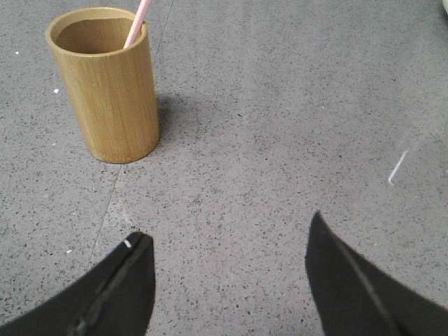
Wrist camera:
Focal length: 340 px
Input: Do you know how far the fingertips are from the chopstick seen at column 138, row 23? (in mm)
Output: 247 mm
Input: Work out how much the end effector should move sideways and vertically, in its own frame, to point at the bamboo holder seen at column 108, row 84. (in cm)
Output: left by 9.8 cm, then up by 2.9 cm
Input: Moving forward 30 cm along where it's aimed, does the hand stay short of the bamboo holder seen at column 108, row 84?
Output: no
